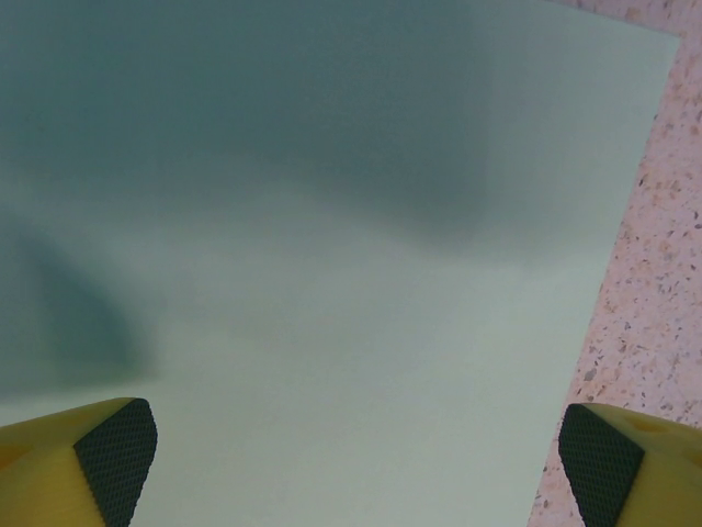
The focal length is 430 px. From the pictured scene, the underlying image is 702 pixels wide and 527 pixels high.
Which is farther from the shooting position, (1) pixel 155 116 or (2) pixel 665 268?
(2) pixel 665 268

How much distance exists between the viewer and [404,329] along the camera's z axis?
119mm

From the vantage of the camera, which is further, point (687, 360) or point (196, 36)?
point (687, 360)

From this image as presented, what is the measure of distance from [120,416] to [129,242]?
3.7cm

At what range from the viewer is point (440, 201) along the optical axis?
110 mm

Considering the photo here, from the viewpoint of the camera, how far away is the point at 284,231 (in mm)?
102

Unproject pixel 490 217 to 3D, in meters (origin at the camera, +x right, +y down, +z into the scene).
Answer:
(0.038, -0.012, 0.116)

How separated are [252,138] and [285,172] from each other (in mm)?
10

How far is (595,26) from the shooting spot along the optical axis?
0.11 metres

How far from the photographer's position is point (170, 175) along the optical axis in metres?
0.09

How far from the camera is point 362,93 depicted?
9.7 centimetres

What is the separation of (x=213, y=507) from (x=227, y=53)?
0.12m

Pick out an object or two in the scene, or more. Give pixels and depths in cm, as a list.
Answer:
- sheet (330, 276): 10.9 cm

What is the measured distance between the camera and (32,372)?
0.317ft

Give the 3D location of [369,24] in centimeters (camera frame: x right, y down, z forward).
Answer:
(0.4, -5.2, 9.3)

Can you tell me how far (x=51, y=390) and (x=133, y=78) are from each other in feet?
0.24

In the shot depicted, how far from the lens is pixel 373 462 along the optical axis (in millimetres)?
131

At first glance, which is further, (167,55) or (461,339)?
(461,339)
